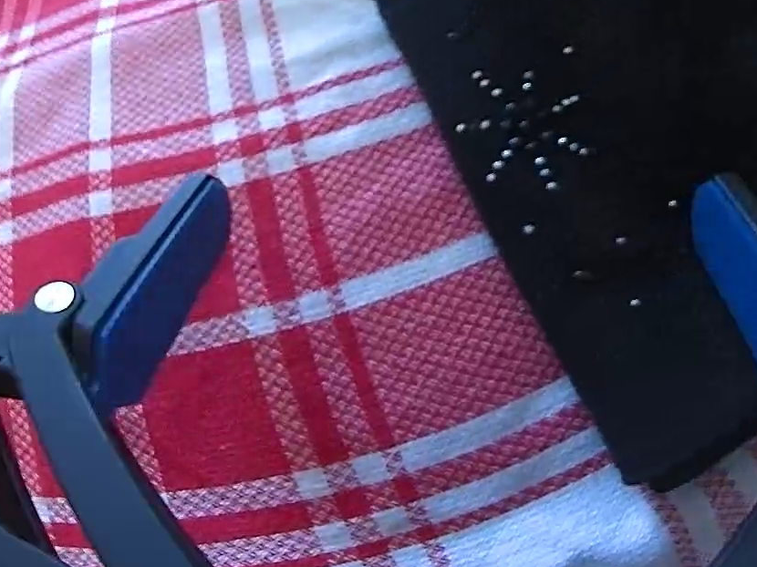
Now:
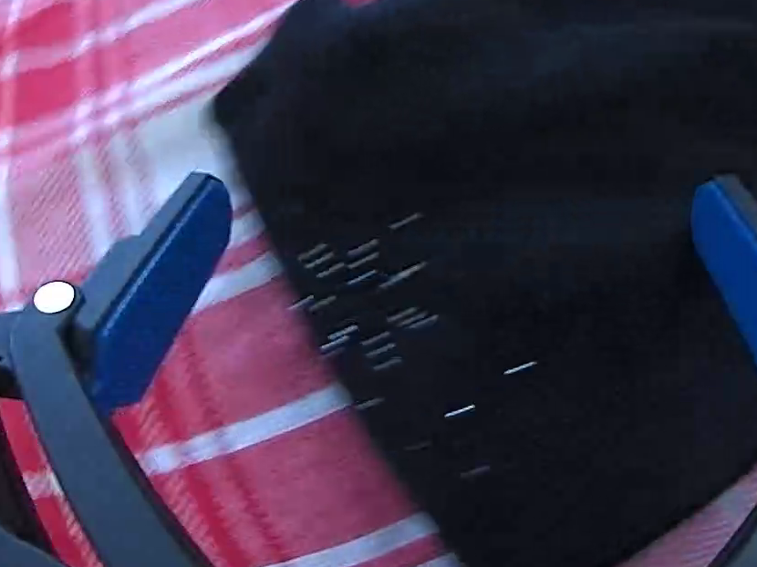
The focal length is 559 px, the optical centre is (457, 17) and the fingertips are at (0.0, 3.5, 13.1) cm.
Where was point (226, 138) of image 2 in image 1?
out of view
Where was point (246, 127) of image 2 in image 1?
out of view
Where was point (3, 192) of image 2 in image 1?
[105, 45]
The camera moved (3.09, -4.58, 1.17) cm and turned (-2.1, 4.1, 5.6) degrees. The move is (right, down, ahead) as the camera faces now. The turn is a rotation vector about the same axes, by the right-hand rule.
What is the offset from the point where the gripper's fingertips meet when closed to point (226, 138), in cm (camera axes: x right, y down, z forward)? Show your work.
In image 1: out of view, so can't triangulate
Depth ≈ 14.8 cm
Right of the camera ≈ -6.6 cm
Down from the camera ≈ 3.5 cm
From the fingertips = (right, down, depth) − fingertips = (-6.6, 3.5, 14.8) − (0.0, 3.5, 13.1) = (-6.6, 0.0, 1.7) cm
Would closing now pinch that exact spot? no
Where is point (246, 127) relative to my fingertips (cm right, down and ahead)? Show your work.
In image 1: out of view, so can't triangulate
Depth ≈ 14.6 cm
Right of the camera ≈ -5.9 cm
Down from the camera ≈ 3.1 cm
From the fingertips = (right, down, depth) − fingertips = (-5.9, 3.1, 14.6) − (0.0, 3.5, 13.1) = (-5.9, -0.4, 1.5) cm
Would closing now pinch that exact spot? no
